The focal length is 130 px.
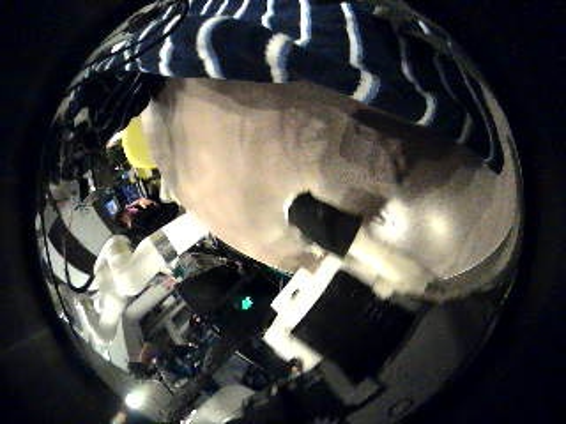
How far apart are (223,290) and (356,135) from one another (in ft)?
1.375

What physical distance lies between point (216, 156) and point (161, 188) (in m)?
1.615

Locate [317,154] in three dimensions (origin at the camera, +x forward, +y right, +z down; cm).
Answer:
(8.2, 2.6, -3.6)

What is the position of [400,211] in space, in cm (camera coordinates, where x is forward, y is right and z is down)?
(6.8, 8.0, 0.2)

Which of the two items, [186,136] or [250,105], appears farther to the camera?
[186,136]

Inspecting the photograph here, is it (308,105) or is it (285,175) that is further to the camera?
(285,175)

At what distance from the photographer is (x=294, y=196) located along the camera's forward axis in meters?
0.107

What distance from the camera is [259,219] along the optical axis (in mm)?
145

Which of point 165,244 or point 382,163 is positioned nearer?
point 382,163

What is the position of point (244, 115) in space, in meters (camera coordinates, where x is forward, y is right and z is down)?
(0.093, -0.027, -0.076)

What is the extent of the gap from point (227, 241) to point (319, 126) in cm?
21.3

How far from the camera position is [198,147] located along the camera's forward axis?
0.142 m

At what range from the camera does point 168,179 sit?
25.5 cm

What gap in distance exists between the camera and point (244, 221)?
6.32 inches

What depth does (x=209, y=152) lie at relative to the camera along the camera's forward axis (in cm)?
13.6

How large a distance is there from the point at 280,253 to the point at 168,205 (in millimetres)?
1549

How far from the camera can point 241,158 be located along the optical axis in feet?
0.382

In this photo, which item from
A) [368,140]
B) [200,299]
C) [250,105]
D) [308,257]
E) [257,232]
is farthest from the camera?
[200,299]

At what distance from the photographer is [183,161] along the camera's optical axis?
17.9 cm

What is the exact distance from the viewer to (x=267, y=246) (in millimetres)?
160

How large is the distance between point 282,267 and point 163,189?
1.643m

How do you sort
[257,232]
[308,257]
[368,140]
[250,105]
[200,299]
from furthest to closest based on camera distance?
[200,299], [257,232], [308,257], [250,105], [368,140]

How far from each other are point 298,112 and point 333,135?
0.090 ft
